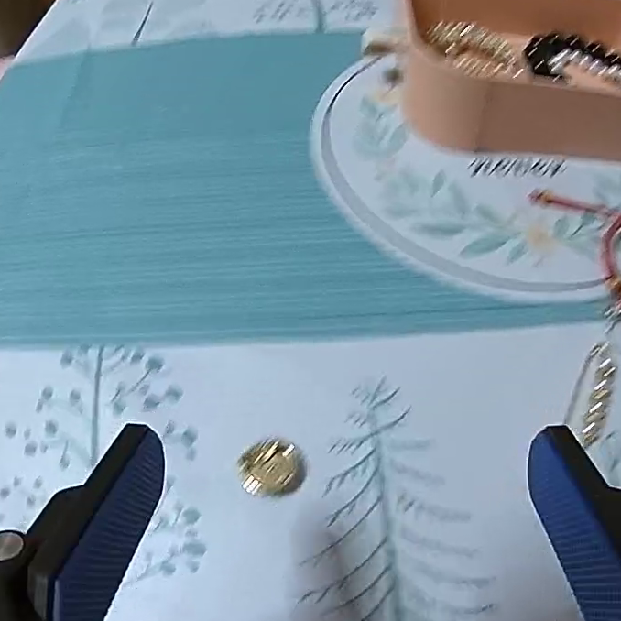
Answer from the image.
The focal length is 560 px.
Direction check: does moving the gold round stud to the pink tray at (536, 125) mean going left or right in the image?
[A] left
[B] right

B

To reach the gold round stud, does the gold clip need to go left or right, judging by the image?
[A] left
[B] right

A

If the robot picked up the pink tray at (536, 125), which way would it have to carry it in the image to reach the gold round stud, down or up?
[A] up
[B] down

B

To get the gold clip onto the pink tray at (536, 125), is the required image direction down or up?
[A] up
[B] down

A

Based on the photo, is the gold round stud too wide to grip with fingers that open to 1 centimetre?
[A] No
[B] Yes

B

